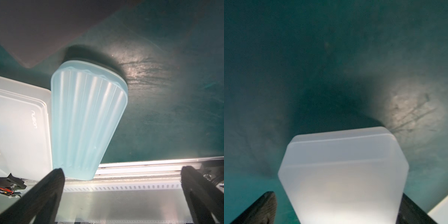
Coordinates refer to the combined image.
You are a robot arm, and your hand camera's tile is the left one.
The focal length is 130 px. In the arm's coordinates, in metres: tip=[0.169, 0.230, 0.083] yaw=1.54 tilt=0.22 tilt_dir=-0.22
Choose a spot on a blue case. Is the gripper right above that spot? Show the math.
Blue case: pixel (84, 124)
Where the gripper would land: (123, 108)
Gap right in the picture ≈ -0.045 m
Gap up in the picture ≈ -0.006 m
Picture right, in the arm's axes = (cos(yaw), sin(yaw)) = (cos(1.54), sin(1.54)) = (0.031, 1.000)
Picture up, in the arm's axes = (-sin(yaw), cos(yaw)) = (-1.000, 0.031)
Move = gap right * picture right + gap up * picture up = -0.045 * (0.031, 1.000) + (-0.006) * (-1.000, 0.031) = (0.005, -0.045) m
Goal = tip + move = (0.169, 0.230) + (0.005, -0.045) = (0.174, 0.185) m
Length of the move = sqrt(0.005^2 + (-0.045)^2) = 0.045 m
Lined up (within 0.02 m)? 0.045 >= 0.02, so no
